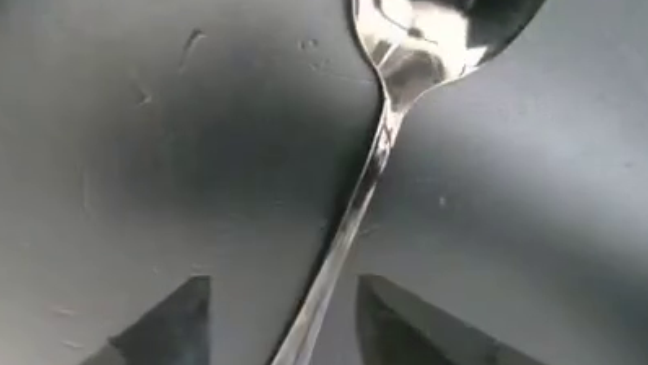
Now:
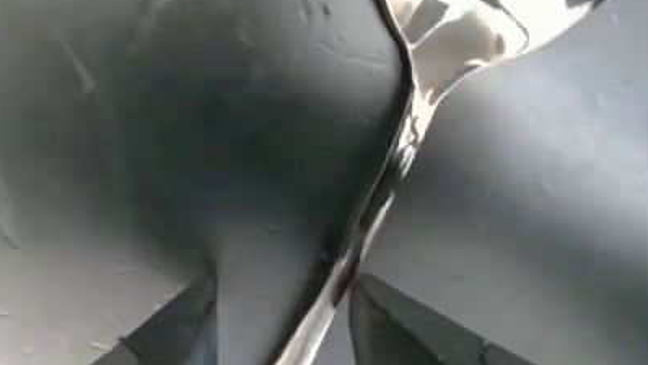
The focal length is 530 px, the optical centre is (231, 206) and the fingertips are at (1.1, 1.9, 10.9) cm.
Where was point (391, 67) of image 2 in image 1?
[367, 82]
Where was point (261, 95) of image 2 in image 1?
[271, 103]
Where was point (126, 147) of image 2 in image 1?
[173, 145]
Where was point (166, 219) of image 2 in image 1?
[203, 203]
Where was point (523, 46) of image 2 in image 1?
[462, 71]
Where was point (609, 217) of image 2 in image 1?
[570, 212]
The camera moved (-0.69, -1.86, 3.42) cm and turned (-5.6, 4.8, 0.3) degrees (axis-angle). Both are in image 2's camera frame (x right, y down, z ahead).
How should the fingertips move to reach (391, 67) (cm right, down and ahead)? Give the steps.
In image 1: (367, 82)
Lens distortion: small
Corrected for the turn = (367, 82) rotated by (5.6, -4.8, -0.3) degrees = (323, 28)
Disparity in x = 323 − 391 = -68 px
Pixels from centre = 323 − 231 = 92 px
Depth = (focal length × move right − pixels from centre × move ahead) ÷ disparity = (530 × (-0.69) − 92 × 3.42) ÷ (-68) = (-365.7 − 314.64) ÷ (-68) = -680.34 ÷ (-68) = 10.0 cm
Right of the camera = (x − centre x) × depth ÷ focal length = (391 − 231) × 10.0 ÷ 530 = 3.0 cm
Down from the camera = (y − centre y) × depth ÷ focal length = (67 − 206) × 10.0 ÷ 530 = -2.6 cm
From the fingertips = (right, down, depth) − fingertips = (3.0, -2.6, 10.0) − (1.1, 1.9, 10.9) = (1.9, -4.5, -0.9) cm
Between the fingers? no
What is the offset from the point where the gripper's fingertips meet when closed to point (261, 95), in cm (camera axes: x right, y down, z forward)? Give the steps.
In image 1: (271, 103)
Lens distortion: small
Corrected for the turn = (271, 103) rotated by (5.6, -4.8, -0.3) degrees = (226, 48)
Disparity in y = 48 − 95 = -47 px
Pixels from centre = 48 − 206 = -158 px
Depth = (focal length × move down − pixels from centre × move ahead) ÷ disparity = (530 × (-1.86) − (-158) × 3.42) ÷ (-47) = (-985.8 − (-540.36)) ÷ (-47) = -445.44 ÷ (-47) = 9.5 cm
Right of the camera = (x − centre x) × depth ÷ focal length = (261 − 231) × 9.5 ÷ 530 = 0.5 cm
Down from the camera = (y − centre y) × depth ÷ focal length = (95 − 206) × 9.5 ÷ 530 = -2.0 cm
From the fingertips = (right, down, depth) − fingertips = (0.5, -2.0, 9.5) − (1.1, 1.9, 10.9) = (-0.6, -3.9, -1.4) cm
Between the fingers? no
